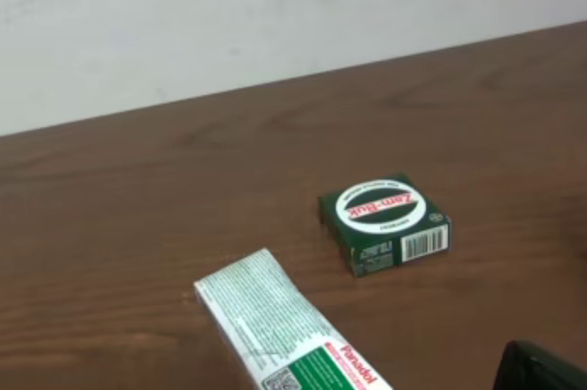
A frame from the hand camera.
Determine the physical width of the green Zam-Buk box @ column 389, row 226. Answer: Roughly 0.065 m.
